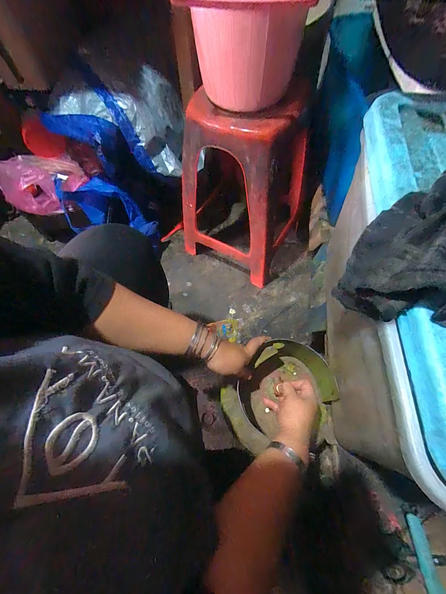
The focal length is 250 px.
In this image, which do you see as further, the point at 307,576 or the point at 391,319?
the point at 307,576

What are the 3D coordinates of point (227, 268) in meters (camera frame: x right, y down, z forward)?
(0.017, -0.105, 0.913)

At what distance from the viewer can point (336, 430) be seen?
0.501 metres

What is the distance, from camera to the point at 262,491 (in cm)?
49.7

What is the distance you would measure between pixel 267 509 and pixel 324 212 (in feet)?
2.406

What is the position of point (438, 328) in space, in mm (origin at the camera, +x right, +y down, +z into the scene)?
(186, 27, 218)

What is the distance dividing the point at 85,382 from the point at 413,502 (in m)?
0.552

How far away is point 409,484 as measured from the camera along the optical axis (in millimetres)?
429

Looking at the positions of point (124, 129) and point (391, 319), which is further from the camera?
point (124, 129)

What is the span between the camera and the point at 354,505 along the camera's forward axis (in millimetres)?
454

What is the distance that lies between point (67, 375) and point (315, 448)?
1.638 ft

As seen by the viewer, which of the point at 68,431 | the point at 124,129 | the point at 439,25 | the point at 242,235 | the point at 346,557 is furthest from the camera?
the point at 242,235

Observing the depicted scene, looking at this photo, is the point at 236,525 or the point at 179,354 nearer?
the point at 179,354

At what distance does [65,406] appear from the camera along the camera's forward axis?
19.2cm

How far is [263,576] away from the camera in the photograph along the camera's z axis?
17.54 inches

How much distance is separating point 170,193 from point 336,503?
926 mm

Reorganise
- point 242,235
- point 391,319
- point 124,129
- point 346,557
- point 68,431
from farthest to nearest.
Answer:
point 242,235 → point 124,129 → point 346,557 → point 391,319 → point 68,431

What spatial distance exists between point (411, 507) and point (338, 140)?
2.703ft

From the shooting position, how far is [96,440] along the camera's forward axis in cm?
20.0

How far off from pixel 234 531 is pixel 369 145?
2.293 feet

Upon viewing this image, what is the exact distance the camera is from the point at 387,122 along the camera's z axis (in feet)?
1.175

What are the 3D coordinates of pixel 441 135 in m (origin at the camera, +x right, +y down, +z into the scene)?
(0.313, -0.231, 0.360)

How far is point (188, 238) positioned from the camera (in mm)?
883
